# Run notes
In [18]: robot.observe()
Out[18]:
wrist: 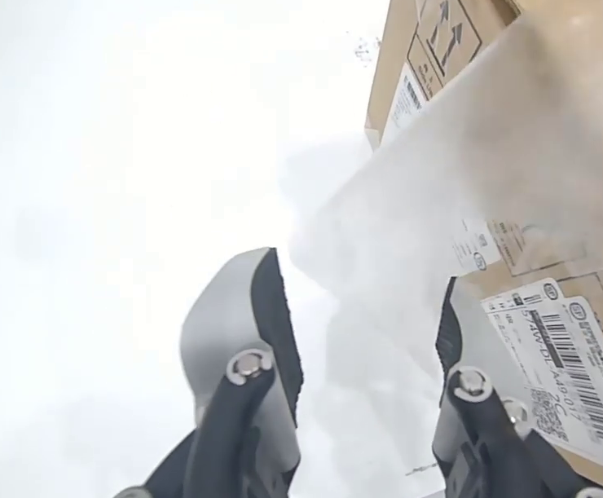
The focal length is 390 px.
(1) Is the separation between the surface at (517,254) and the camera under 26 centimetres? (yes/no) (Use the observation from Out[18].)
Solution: Yes
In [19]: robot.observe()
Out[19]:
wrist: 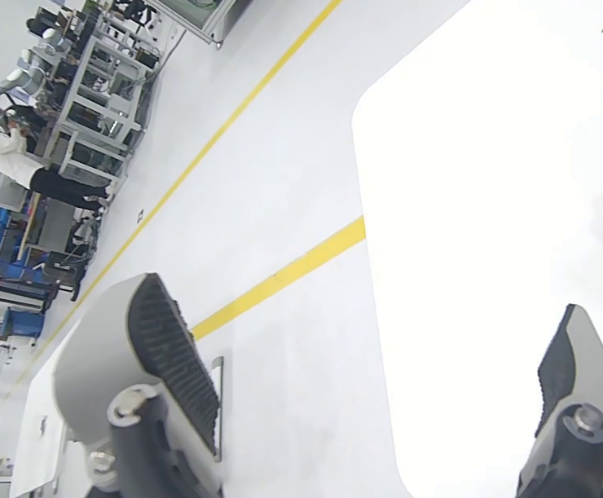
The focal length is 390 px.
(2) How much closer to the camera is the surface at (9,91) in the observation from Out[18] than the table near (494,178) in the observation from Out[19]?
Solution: 10.6 centimetres
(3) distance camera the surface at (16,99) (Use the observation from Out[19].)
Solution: 505.5 centimetres
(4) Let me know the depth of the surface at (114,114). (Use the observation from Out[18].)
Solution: 29.2 centimetres
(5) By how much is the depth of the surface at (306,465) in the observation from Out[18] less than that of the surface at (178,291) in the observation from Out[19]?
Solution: 236.5 centimetres
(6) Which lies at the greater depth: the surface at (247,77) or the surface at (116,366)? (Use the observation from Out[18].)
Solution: The surface at (247,77)
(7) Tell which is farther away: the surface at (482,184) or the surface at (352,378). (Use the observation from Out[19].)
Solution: The surface at (352,378)
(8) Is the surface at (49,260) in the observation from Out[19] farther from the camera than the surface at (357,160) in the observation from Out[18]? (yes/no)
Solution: Yes
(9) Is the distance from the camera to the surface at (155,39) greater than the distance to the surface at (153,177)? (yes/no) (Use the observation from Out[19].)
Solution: Yes
